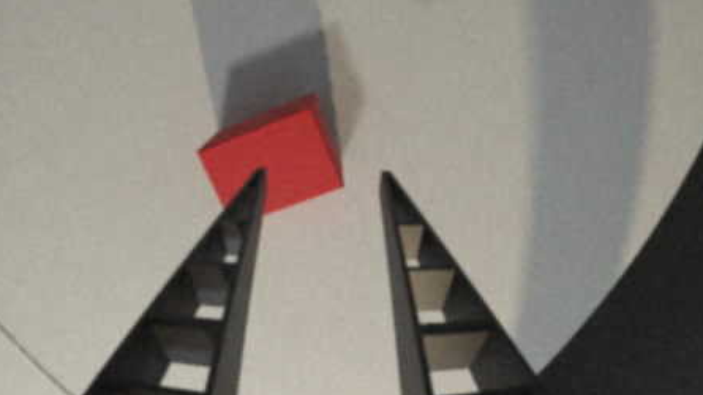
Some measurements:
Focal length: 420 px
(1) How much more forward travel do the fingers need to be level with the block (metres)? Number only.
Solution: 0.037
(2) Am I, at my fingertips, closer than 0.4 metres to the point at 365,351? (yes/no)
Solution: Yes.
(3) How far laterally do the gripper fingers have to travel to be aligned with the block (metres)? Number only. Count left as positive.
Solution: +0.020
